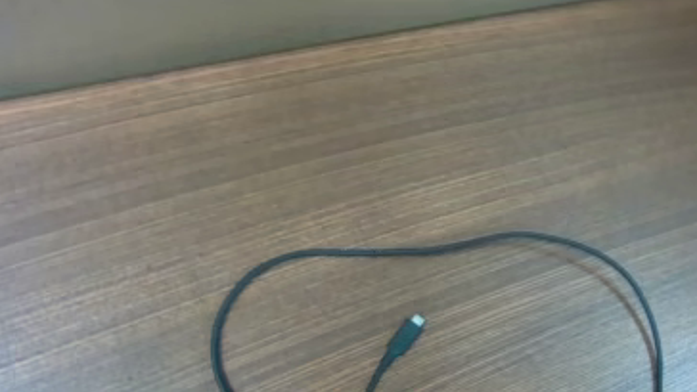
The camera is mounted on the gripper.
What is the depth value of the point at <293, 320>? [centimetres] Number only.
40.3

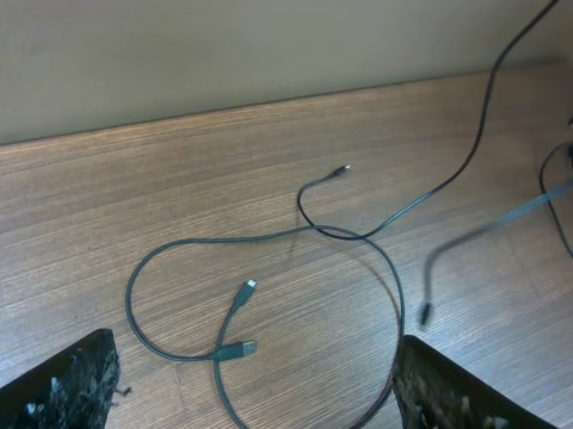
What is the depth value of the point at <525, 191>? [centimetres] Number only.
62.5

